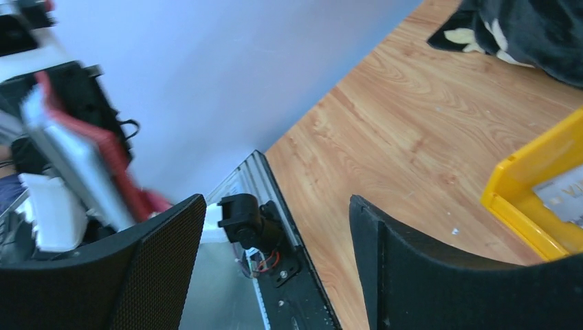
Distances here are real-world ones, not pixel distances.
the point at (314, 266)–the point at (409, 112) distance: 34.7 centimeters
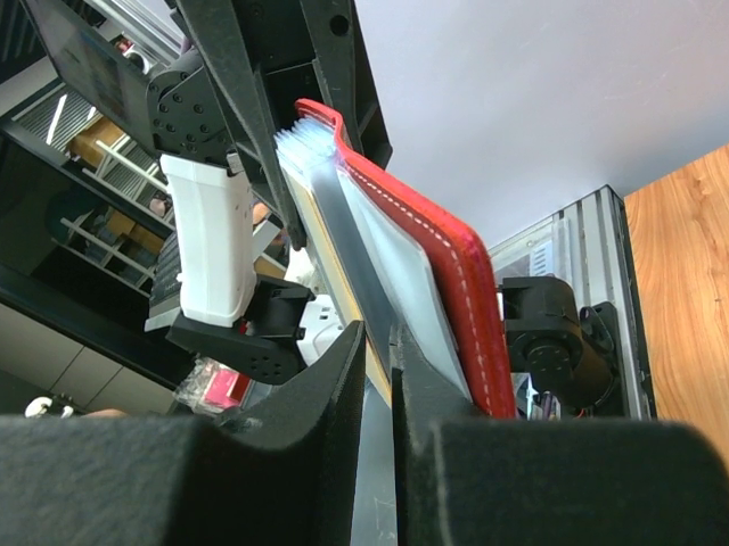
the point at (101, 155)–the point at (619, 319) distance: 429.8 centimeters
